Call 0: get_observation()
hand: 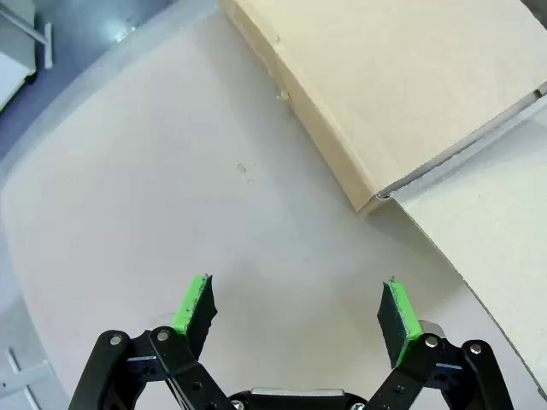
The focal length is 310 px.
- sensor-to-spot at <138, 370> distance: 91 mm
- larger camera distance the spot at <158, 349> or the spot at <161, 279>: The spot at <161, 279>
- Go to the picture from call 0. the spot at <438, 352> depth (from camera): 85 mm
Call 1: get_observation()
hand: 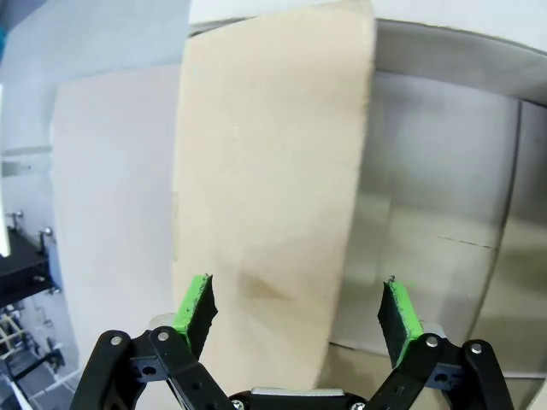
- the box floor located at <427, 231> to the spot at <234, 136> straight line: 177 mm
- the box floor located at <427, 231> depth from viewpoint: 231 mm
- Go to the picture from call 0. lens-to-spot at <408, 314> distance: 107 mm
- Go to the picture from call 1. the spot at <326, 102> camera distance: 121 mm
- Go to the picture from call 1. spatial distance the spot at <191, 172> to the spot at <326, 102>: 86 mm
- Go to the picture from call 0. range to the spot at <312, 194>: 244 mm
